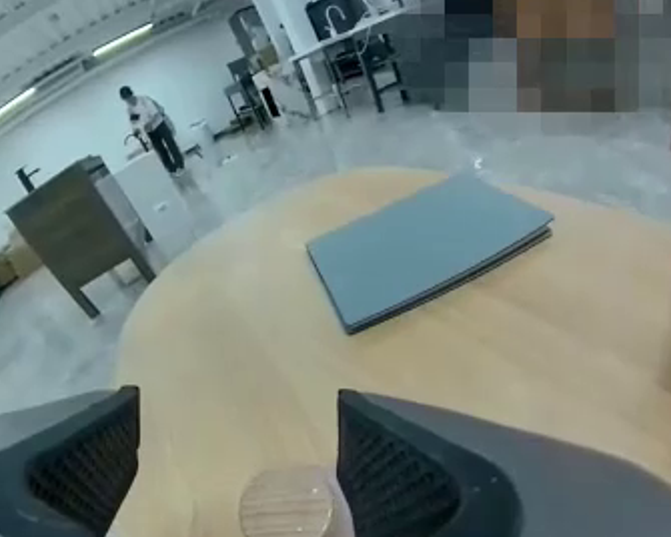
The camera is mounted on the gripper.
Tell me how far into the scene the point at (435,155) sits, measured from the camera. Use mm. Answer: 1620
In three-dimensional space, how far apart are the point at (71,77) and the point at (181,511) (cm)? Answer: 581.8
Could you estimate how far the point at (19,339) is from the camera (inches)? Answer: 54.4
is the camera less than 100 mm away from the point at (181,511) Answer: No.
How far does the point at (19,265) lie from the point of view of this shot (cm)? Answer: 251.6
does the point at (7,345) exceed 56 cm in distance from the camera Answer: Yes.
